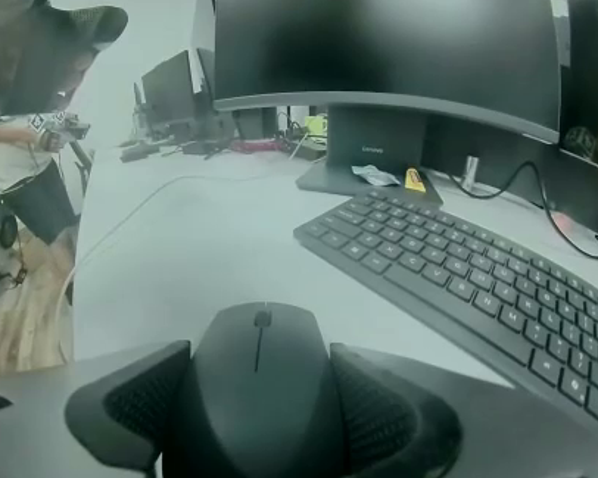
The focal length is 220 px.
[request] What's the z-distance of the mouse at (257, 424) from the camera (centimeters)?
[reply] 6.0 cm.
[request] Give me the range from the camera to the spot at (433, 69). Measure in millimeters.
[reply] 235 mm.
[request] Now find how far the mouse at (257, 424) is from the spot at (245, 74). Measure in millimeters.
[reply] 420 mm.
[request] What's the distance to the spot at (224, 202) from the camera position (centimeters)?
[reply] 28.9 cm.
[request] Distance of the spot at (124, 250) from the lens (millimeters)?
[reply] 182 mm.
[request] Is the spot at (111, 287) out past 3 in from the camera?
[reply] Yes.
